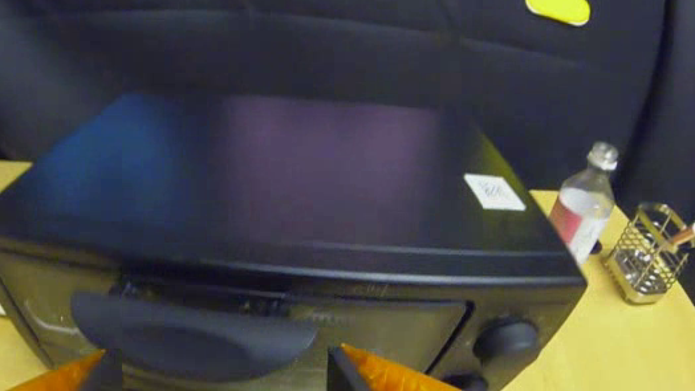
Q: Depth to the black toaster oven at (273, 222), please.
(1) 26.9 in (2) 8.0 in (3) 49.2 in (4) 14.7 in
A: (2)
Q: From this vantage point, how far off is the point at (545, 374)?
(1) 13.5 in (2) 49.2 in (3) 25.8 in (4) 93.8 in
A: (1)
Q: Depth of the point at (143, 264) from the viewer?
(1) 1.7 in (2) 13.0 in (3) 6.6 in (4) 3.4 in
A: (3)
